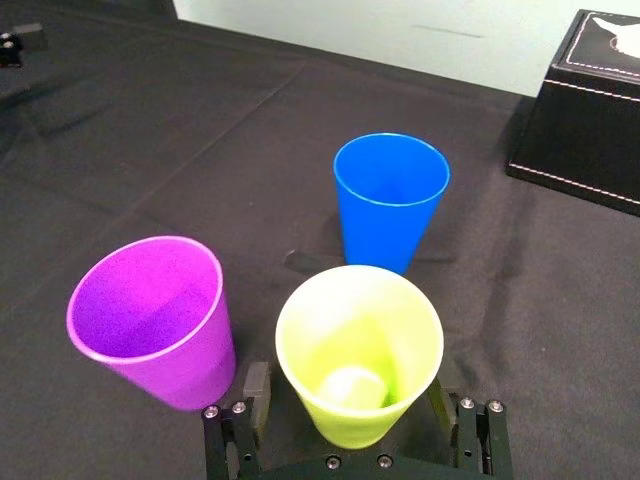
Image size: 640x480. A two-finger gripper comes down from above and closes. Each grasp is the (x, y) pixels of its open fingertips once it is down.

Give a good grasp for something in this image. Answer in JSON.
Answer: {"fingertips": [[77, 384], [245, 280]]}

